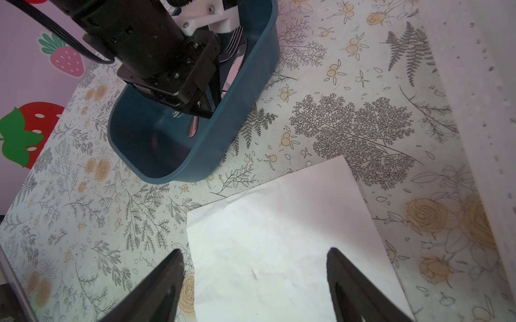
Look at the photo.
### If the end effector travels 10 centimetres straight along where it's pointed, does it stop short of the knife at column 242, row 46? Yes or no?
Yes

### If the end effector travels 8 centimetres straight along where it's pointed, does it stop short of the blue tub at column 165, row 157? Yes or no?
Yes

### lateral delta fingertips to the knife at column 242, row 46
Probably 1.5 centimetres to the left.

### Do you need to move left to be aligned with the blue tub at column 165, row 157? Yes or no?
Yes

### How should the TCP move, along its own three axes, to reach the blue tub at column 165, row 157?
Move 13.1 centimetres to the left, 3.4 centimetres down and 18.1 centimetres forward.

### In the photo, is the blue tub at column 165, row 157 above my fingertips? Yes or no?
Yes.

